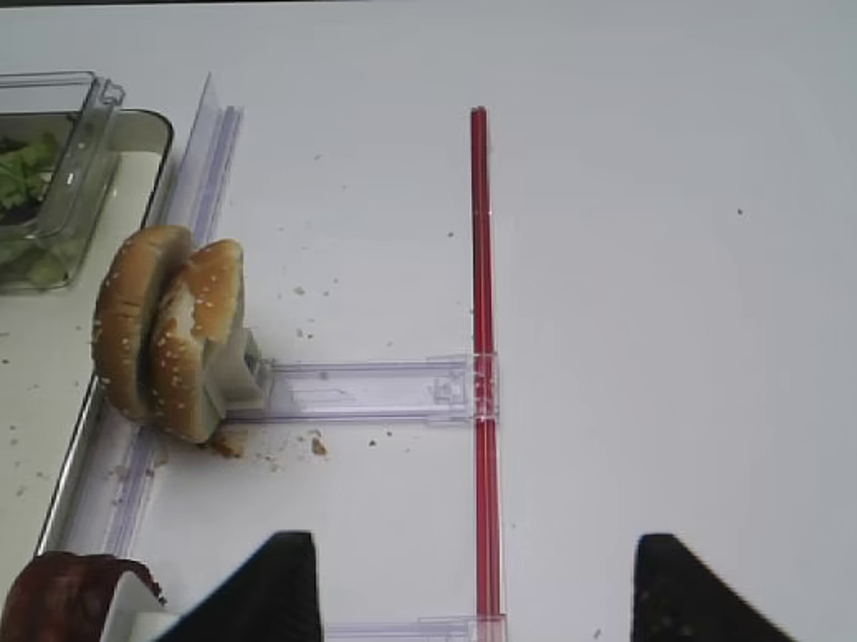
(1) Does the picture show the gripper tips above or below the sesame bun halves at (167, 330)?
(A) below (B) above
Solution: A
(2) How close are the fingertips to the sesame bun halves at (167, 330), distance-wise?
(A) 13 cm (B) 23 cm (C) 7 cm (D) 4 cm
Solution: B
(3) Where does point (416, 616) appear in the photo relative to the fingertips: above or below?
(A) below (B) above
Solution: A
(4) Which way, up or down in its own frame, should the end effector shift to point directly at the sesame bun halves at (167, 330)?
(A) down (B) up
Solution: A
